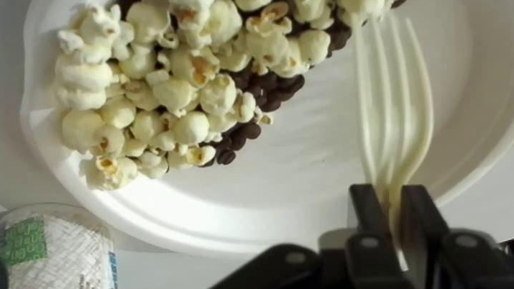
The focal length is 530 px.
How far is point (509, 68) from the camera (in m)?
0.23
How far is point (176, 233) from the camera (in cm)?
27.3
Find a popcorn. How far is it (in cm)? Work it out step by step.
Location: (82, 121)
Edge pixels: (61, 131), (99, 131)
Apparent size = 99 - 61 = 38 px
True size ~ 1.4 cm
Depth = focal length * true size / apparent size = 530 * 1.4 / 38 = 19.5 cm
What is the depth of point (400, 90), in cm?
17.7
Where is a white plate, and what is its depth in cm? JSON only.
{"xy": [251, 204], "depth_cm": 29.3}
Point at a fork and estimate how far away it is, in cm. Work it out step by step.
Location: (392, 75)
Edge pixels: (360, 131), (432, 127)
Apparent size = sqrt((432 - 360)**2 + (131 - 127)**2) = 72 px
True size ~ 2.4 cm
Depth = focal length * true size / apparent size = 530 * 2.4 / 72 = 17.7 cm
